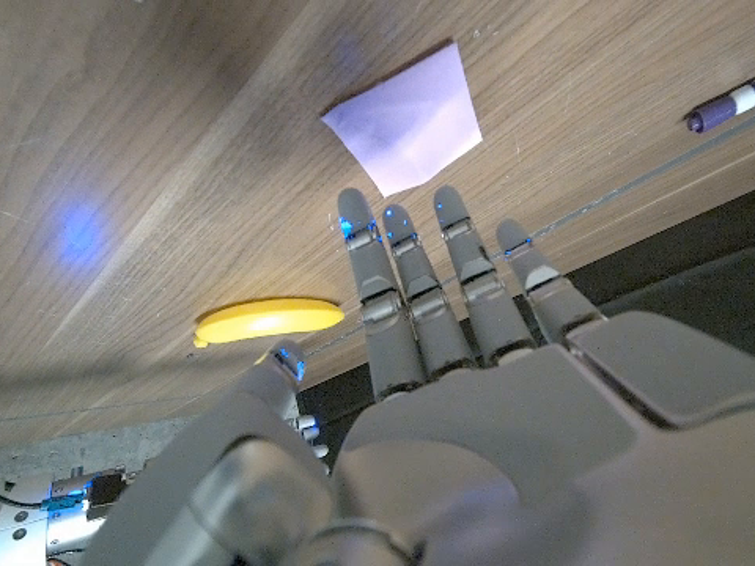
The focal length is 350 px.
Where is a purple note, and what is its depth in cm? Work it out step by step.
Location: (406, 121)
Opposite edges: (356, 157), (470, 93)
Span in the image = sqrt((470 - 356)^2 + (157 - 93)^2) = 131 px
Physical span ≈ 7.4 cm
Depth = focal length * physical span / span in the image = 350 * 7.4 / 131 = 19.8 cm
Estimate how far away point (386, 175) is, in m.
0.236
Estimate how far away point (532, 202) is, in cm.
34.6
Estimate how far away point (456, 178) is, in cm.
27.3
